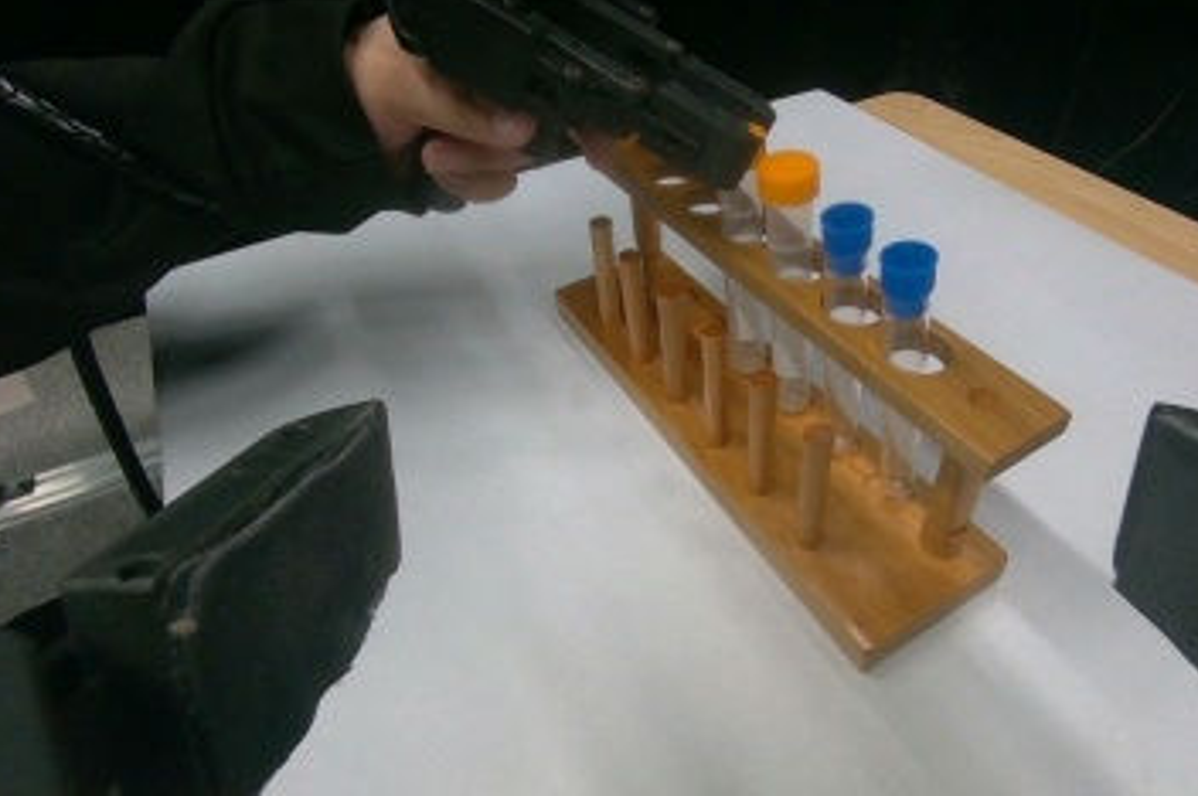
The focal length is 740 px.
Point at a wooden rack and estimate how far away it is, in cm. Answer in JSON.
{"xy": [883, 562], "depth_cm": 26.1}
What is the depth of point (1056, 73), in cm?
140.1
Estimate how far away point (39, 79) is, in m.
0.27
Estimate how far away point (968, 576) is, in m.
0.26
